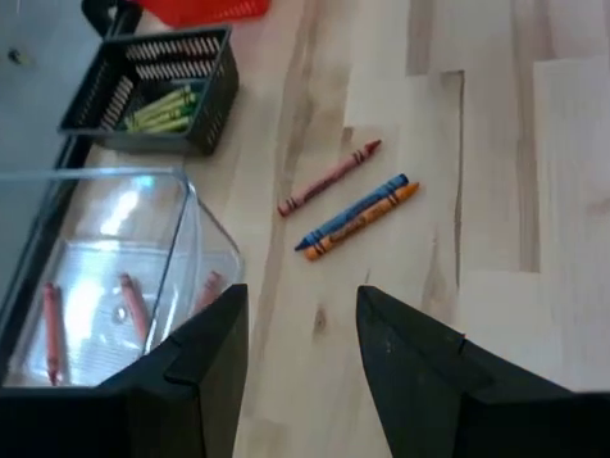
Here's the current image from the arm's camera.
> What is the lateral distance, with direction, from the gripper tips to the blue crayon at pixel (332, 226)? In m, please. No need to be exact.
right by 0.04 m
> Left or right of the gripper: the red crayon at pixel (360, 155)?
right
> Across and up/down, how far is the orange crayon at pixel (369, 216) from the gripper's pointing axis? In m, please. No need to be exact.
right by 0.06 m, down by 0.03 m
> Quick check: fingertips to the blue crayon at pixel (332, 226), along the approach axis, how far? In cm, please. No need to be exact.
~18 cm
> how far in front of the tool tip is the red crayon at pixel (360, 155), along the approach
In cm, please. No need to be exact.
~21 cm
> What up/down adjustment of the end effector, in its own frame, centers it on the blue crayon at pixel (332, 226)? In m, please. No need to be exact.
down by 0.04 m
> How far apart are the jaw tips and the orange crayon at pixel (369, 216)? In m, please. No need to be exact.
~0.19 m
